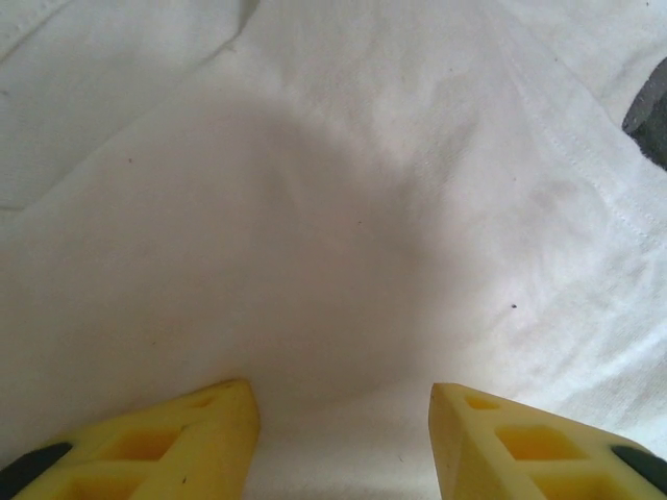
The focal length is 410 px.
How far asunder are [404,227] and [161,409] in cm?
6.8

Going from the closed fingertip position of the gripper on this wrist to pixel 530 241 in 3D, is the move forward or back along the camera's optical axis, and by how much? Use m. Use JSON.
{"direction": "forward", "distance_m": 0.026}

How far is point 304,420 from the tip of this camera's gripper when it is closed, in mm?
10

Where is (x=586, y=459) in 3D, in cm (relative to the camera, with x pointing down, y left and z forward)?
(3.1, -3.8, 6.1)

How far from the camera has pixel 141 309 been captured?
0.084 m

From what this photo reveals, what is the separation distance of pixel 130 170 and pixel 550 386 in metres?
0.127

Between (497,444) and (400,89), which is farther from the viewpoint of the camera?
(400,89)

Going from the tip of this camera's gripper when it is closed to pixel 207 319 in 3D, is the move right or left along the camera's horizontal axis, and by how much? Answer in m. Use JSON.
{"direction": "left", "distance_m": 0.028}

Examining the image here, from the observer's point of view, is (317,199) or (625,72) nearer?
(317,199)

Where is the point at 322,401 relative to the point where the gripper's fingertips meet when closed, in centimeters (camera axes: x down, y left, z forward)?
(0.1, 0.4, 0.4)

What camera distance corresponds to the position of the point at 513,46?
117 millimetres

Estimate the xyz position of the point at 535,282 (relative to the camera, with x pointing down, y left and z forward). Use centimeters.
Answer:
(0.9, -6.0, 12.0)

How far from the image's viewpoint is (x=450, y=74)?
11.0cm

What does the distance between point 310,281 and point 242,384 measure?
2.7 cm

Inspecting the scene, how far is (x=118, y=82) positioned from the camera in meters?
0.083

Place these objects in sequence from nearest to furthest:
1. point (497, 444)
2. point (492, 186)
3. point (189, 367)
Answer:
point (497, 444), point (189, 367), point (492, 186)

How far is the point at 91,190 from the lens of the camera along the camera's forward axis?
0.266ft

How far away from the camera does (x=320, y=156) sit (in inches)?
3.82

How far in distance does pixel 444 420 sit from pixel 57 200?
0.290ft

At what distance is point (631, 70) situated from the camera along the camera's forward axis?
0.134m

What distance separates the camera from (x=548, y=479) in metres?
0.058

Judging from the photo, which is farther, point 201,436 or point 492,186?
point 492,186

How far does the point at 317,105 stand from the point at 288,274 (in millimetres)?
40

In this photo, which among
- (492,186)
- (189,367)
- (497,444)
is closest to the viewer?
(497,444)

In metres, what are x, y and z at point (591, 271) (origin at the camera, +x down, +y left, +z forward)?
(0.006, -0.082, 0.128)

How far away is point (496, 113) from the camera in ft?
0.379

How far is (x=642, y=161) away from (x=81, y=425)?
175 mm
